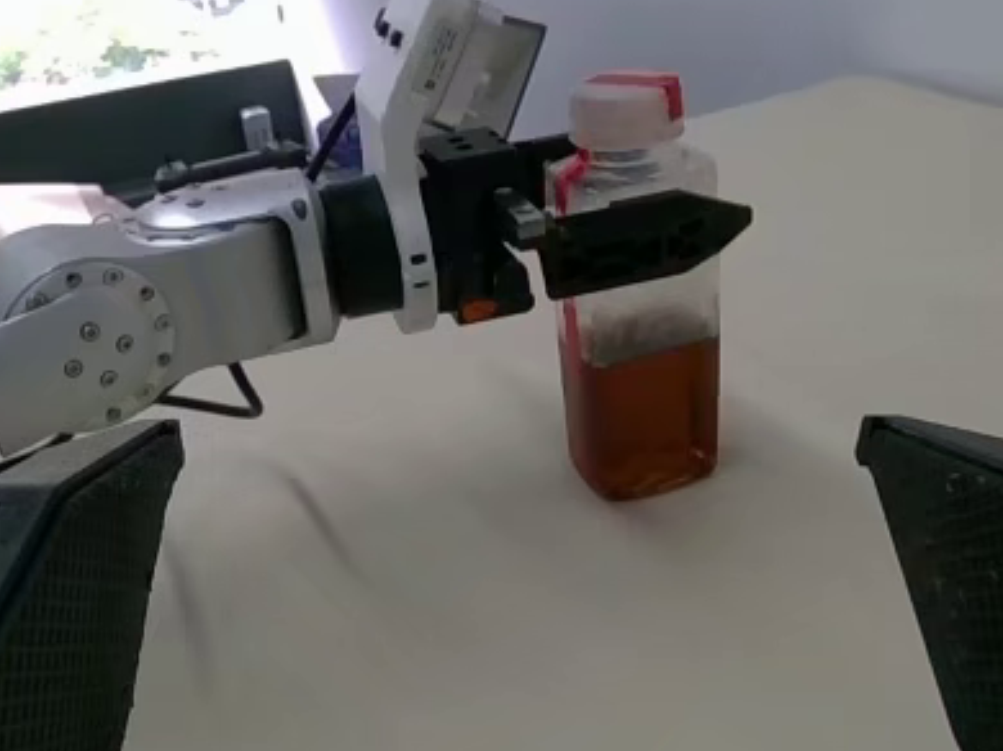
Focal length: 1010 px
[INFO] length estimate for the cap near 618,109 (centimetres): 3.7
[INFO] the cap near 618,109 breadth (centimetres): 2.7
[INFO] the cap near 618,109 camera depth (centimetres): 34.1
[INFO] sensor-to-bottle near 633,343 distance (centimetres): 37.1
